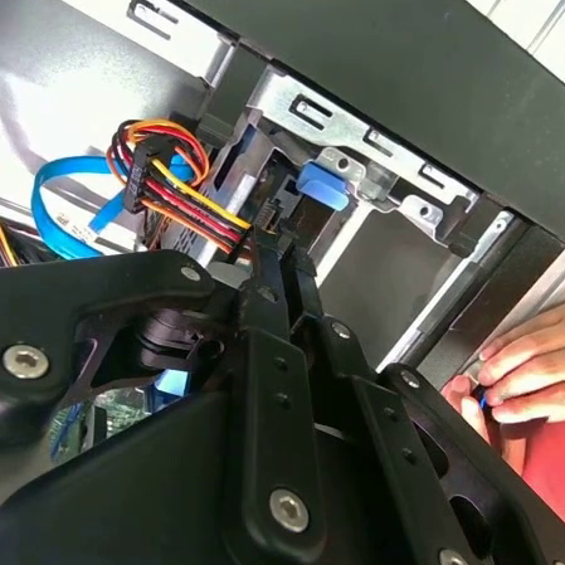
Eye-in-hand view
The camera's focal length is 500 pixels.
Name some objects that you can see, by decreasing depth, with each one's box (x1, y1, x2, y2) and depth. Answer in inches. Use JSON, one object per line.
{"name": "green circuit board", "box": [96, 389, 150, 435], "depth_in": 14.8}
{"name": "multicolored wire bundle", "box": [107, 120, 250, 253], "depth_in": 6.3}
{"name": "black power connector", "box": [123, 136, 176, 214], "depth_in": 6.2}

